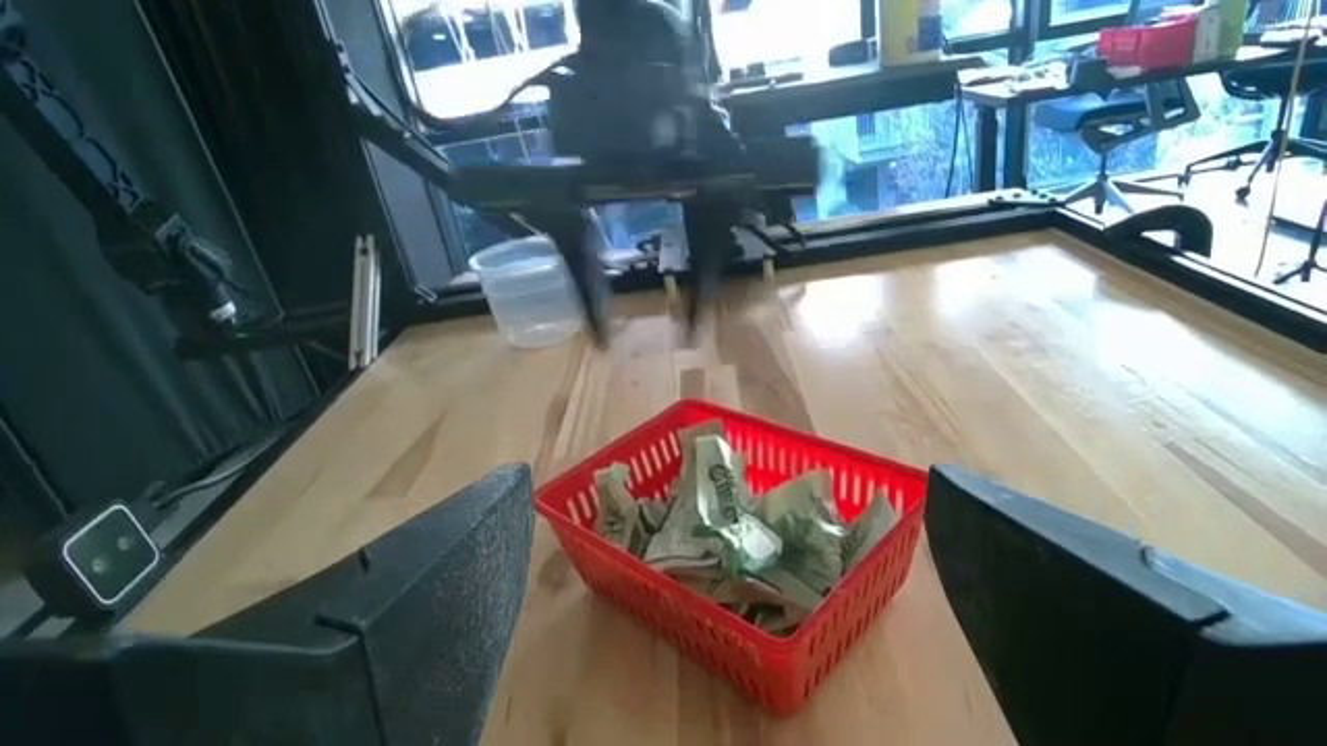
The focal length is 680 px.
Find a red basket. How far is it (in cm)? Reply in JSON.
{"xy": [776, 666], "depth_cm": 23.0}
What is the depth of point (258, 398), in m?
2.896
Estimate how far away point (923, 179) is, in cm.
287.9
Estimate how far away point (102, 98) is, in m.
2.110
